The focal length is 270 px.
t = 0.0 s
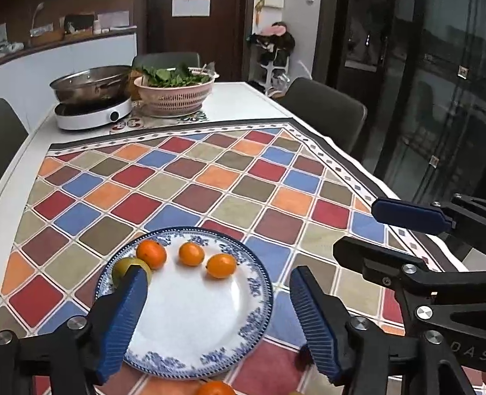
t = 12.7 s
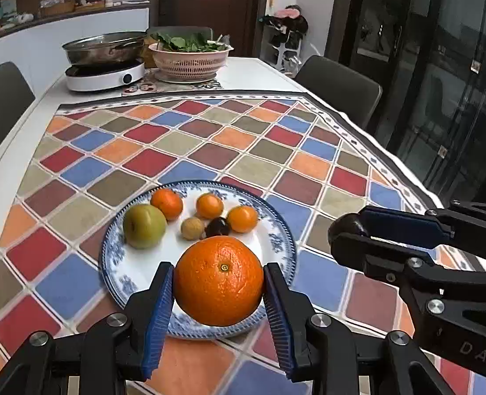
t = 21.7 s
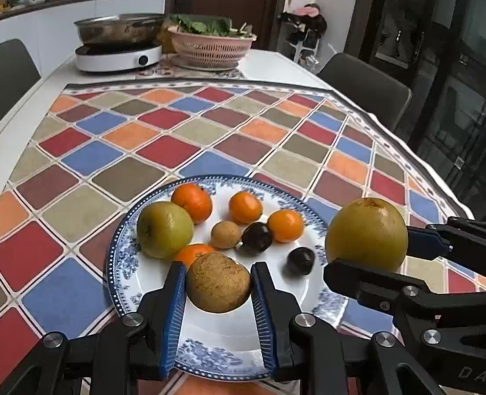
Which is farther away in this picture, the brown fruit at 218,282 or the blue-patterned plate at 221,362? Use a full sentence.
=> Of the pair the brown fruit at 218,282 and the blue-patterned plate at 221,362, the one farther out is the blue-patterned plate.
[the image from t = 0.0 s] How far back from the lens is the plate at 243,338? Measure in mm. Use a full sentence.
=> The distance between the lens and the plate at 243,338 is 264 mm.
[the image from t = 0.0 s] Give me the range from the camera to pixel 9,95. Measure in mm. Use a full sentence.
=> Measured from the camera, pixel 9,95 is 1110 mm away.
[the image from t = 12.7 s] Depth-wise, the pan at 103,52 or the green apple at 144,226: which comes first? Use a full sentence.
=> Of the pan at 103,52 and the green apple at 144,226, the lower depth value goes to the green apple.
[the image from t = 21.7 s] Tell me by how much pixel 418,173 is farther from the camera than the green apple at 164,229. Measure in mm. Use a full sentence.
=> Along the viewing axis, pixel 418,173 lies beyond the green apple at 164,229 by 255 mm.
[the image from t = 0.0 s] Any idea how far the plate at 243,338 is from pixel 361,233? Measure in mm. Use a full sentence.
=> The distance from the plate at 243,338 to pixel 361,233 is 279 mm.
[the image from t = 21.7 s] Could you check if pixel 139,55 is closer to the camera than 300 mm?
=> no
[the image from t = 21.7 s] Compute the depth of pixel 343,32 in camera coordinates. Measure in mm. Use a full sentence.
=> Pixel 343,32 has a depth from the camera of 1609 mm.
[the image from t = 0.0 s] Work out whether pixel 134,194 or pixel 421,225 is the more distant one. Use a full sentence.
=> Depth comparison of pixel 134,194 and pixel 421,225: the farther is pixel 134,194.
